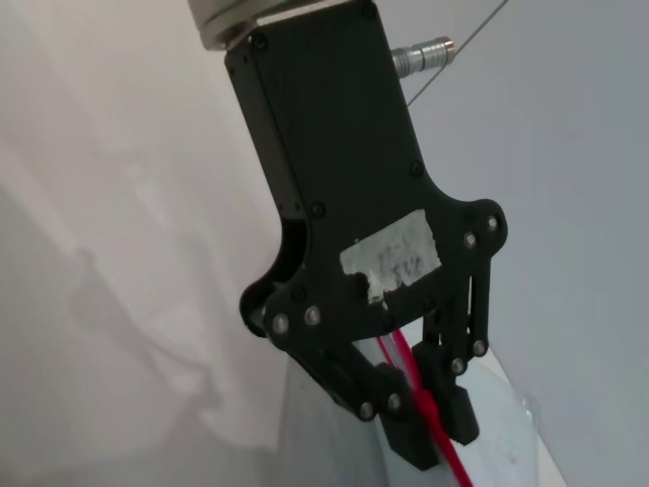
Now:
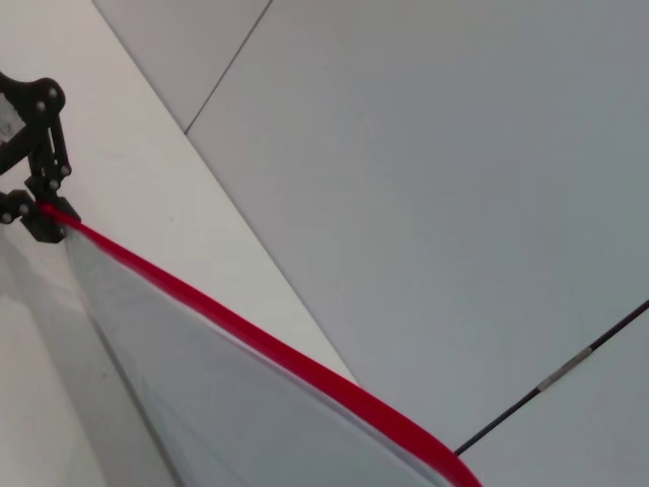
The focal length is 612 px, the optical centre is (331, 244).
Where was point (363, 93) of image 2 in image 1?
[610, 109]
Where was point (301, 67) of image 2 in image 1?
[535, 73]
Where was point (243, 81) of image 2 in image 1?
[462, 83]
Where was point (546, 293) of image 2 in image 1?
out of view
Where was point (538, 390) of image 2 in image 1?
out of view
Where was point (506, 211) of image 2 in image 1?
out of view
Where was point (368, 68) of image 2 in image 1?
[621, 81]
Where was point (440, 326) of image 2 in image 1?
out of view
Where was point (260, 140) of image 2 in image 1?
[470, 147]
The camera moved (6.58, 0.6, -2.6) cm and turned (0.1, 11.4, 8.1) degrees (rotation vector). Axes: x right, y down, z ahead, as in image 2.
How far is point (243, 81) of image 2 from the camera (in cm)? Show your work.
In image 1: (462, 83)
Lens distortion: small
Without the rotation = (462, 83) rotated by (-0.1, -11.4, -8.1) degrees = (315, 79)
Parallax in x = 315 - 243 = 72 px
Pixels from centre = 315 - 331 = -16 px
Depth = (focal length × move right - pixels from centre × move ahead) / parallax = (612 × 6.58 - (-16) × (-2.6)) / 72 = (4026.96 - 41.6) / 72 = 3985.36 / 72 = 55.4 cm
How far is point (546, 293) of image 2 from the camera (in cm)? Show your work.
In image 1: out of view, so can't triangulate
Estimated depth ≈ 42.5 cm
